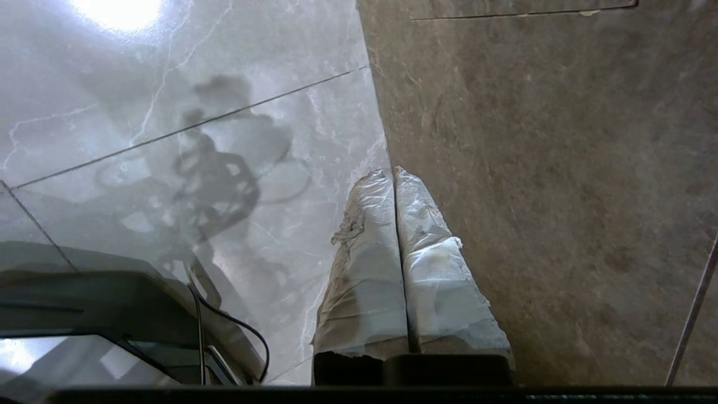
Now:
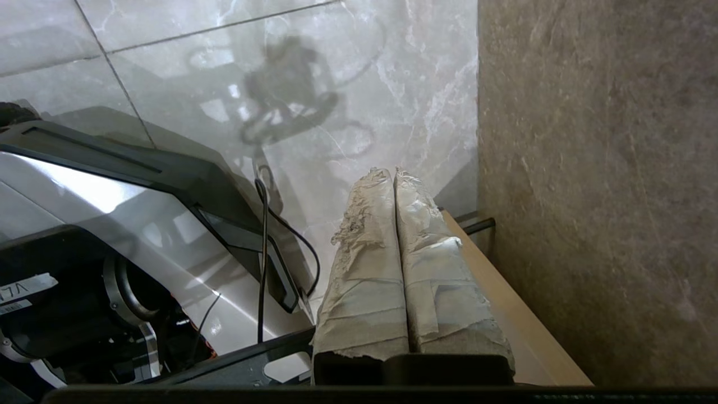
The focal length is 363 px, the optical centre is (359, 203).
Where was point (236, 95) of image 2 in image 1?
[158, 205]
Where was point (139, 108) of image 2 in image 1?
[54, 235]
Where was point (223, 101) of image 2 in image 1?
[145, 212]
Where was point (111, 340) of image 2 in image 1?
out of view
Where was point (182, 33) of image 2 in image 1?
[93, 158]
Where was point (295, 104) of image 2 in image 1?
[220, 203]
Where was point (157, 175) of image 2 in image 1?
[78, 318]
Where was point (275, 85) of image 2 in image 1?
[196, 189]
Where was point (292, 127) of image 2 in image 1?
[219, 224]
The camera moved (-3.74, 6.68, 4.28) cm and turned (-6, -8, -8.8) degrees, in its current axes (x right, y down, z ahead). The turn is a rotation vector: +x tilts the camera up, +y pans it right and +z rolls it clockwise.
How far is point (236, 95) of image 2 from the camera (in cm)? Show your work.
Same point in image 1: (158, 205)
Lens distortion: small
Without the rotation = (158, 205) rotated by (6, 8, 8.8) degrees = (223, 143)
Parallax in y = 143 - 95 = 48 px
Pixels from centre = 143 - 203 = -60 px
Depth = (focal length * move down - pixels from centre * move ahead) / parallax = (363 * 6.68 - (-60) * 4.28) / 48 = (2424.84 - (-256.8)) / 48 = 2681.64 / 48 = 55.9 cm
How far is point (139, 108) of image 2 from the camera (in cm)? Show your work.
Same point in image 1: (54, 235)
Lens distortion: small
Without the rotation = (54, 235) rotated by (6, 8, 8.8) degrees = (133, 157)
Parallax in y = 157 - 108 = 49 px
Pixels from centre = 157 - 203 = -46 px
Depth = (focal length * move down - pixels from centre * move ahead) / parallax = (363 * 6.68 - (-46) * 4.28) / 49 = (2424.84 - (-196.88)) / 49 = 2621.72 / 49 = 53.5 cm
